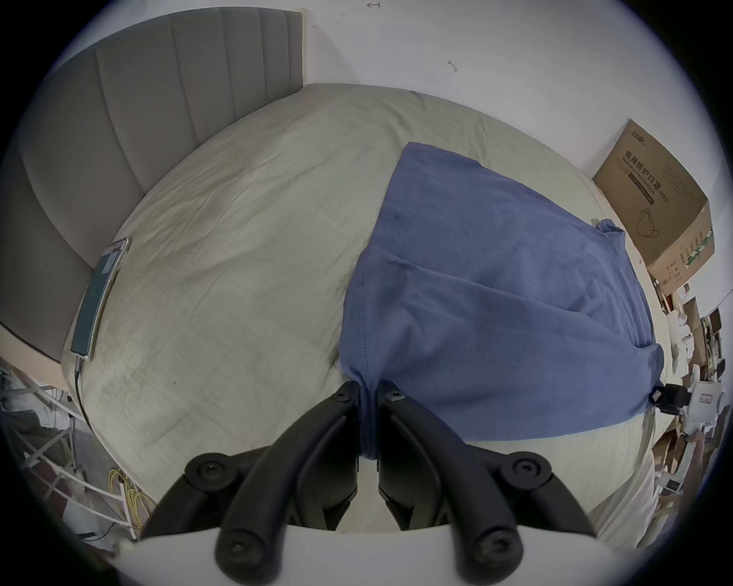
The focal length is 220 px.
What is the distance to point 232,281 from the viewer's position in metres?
0.16

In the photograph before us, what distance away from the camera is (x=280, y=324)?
0.15m

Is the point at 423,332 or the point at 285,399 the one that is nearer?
the point at 285,399

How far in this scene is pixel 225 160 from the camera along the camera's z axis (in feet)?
0.83

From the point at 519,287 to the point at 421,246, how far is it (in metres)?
0.11

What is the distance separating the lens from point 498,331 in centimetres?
16.1

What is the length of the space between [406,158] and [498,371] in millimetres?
286

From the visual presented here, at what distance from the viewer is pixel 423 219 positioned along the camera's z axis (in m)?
0.21

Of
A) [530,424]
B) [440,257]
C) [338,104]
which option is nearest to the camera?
[530,424]

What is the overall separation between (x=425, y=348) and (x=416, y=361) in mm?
12

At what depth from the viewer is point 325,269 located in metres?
0.17

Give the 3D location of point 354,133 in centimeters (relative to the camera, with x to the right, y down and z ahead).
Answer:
(-2.0, -27.4, 30.5)

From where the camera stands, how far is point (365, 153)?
268 mm

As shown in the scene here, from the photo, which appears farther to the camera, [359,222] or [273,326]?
[359,222]

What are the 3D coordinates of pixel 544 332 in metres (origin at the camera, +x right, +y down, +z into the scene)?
(0.170, 0.036, 0.160)

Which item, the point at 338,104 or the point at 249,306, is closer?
the point at 249,306

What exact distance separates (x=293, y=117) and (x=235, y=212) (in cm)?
32.9

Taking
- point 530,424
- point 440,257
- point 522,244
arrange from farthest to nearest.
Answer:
point 522,244 → point 440,257 → point 530,424

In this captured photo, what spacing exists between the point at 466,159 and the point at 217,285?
0.38 meters

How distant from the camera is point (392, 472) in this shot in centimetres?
7.5

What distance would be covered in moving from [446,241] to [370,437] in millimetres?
190

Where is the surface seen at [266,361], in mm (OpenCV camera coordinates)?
(-69, 47, 134)

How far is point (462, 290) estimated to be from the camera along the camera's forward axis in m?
0.18
